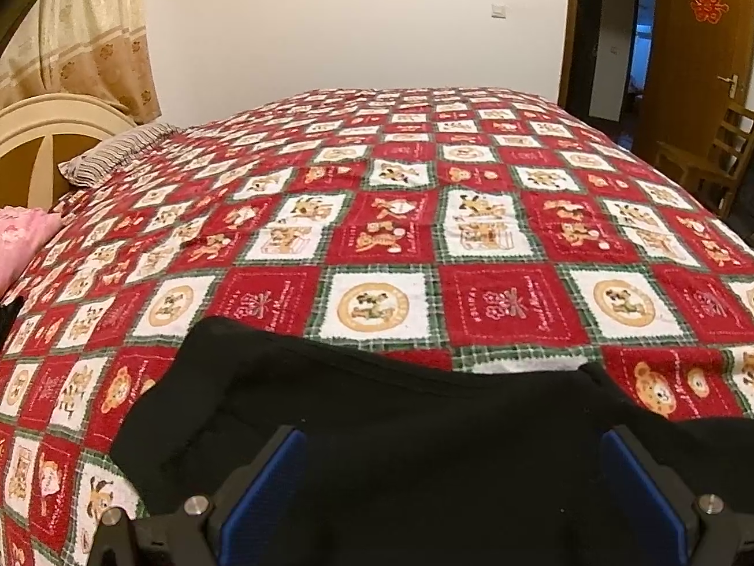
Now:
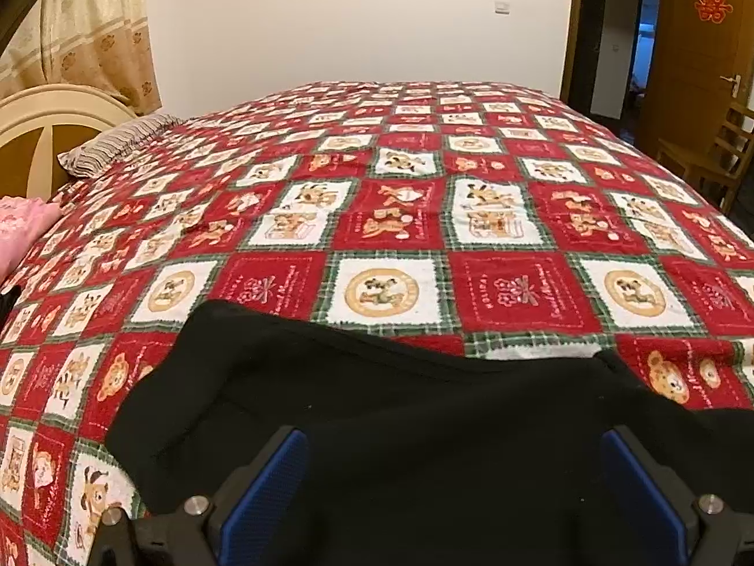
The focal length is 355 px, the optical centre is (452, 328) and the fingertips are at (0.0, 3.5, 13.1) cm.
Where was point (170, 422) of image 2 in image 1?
[173, 434]
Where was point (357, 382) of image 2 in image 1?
[348, 397]
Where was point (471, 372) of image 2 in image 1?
[460, 386]
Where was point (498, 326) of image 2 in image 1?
[486, 339]
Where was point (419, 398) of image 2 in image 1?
[406, 413]
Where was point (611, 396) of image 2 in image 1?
[597, 409]
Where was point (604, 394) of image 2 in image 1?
[589, 407]
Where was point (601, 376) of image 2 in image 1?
[586, 389]
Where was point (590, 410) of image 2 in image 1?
[580, 421]
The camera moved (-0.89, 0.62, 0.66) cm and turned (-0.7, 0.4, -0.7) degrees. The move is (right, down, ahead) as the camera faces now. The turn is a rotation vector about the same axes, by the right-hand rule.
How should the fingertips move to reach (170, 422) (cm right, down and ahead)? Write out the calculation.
In image 1: (173, 434)
Lens distortion: too large to triangulate
Estimated depth ≈ 13.8 cm
Right of the camera ≈ -14.8 cm
Down from the camera ≈ 4.9 cm
Offset = (right, down, depth) - fingertips = (-14.8, 4.9, 13.8) - (0.0, 3.5, 13.1) = (-14.8, 1.4, 0.7) cm
Between the fingers? no
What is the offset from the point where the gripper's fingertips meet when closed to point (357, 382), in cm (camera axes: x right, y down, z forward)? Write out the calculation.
In image 1: (348, 397)
Lens distortion: too large to triangulate
Estimated depth ≈ 17.4 cm
Right of the camera ≈ -4.8 cm
Down from the camera ≈ 2.7 cm
Offset = (right, down, depth) - fingertips = (-4.8, 2.7, 17.4) - (0.0, 3.5, 13.1) = (-4.8, -0.8, 4.3) cm
Between the fingers? no
